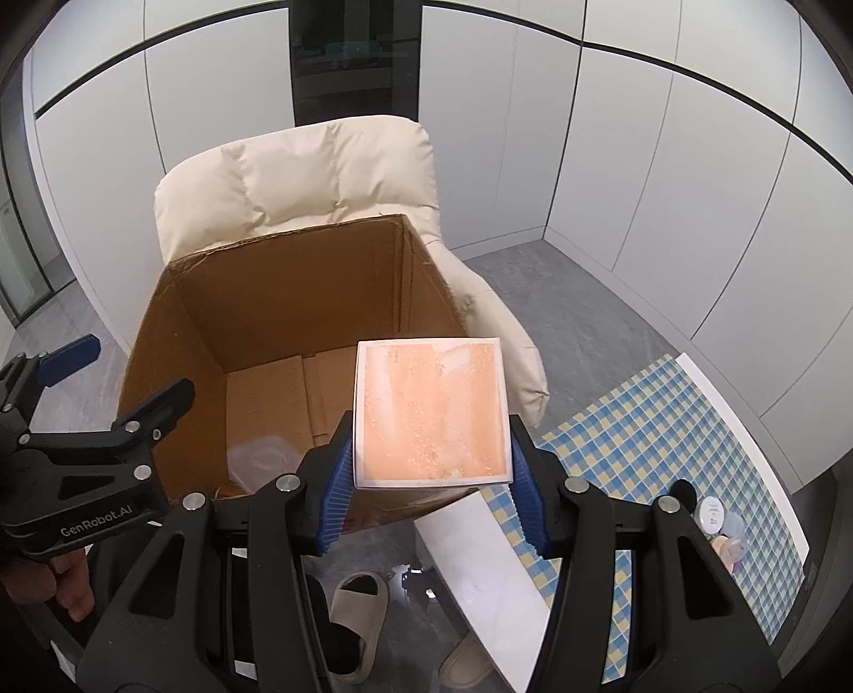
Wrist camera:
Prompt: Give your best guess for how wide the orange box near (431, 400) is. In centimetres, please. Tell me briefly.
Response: roughly 4.9 cm

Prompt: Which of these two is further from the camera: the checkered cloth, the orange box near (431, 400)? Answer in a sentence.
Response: The checkered cloth is the farther one.

